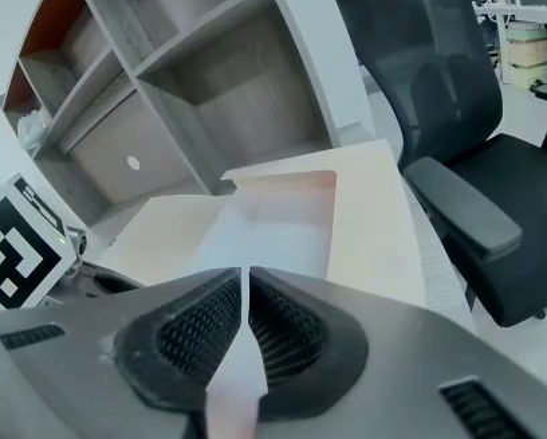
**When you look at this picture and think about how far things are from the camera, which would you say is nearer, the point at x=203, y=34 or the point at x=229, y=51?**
The point at x=203, y=34

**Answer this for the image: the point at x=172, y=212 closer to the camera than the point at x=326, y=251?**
No

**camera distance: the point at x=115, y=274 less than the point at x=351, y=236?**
No

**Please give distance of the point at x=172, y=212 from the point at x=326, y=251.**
31.8 centimetres

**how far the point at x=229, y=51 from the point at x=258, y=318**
41.5 centimetres

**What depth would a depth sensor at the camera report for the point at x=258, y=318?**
11.0 centimetres

